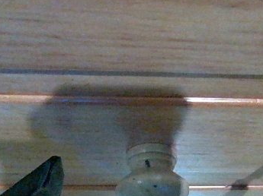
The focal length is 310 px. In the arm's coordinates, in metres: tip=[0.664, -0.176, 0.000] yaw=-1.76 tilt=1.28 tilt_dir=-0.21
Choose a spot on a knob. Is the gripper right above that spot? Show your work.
Knob: pixel (150, 184)
Spot straight below the gripper: (182, 170)
Offset right in the picture ≈ -0.012 m
Offset up in the picture ≈ -0.008 m
Picture right, in the arm's axes = (cos(yaw), sin(yaw)) = (cos(-1.76), sin(-1.76)) = (-0.188, -0.982)
Picture up, in the arm's axes = (-sin(yaw), cos(yaw)) = (0.982, -0.188)
Move = offset right × picture right + offset up × picture up = -0.012 × (-0.188, -0.982) + (-0.008) × (0.982, -0.188) = (-0.006, 0.013) m
Goal = tip + move = (0.664, -0.176) + (-0.006, 0.013) = (0.658, -0.163) m
Length of the move = √((-0.006)² + 0.013²) = 0.014 m
Lined up (within 0.02 m)? 0.014 < 0.02, so yes
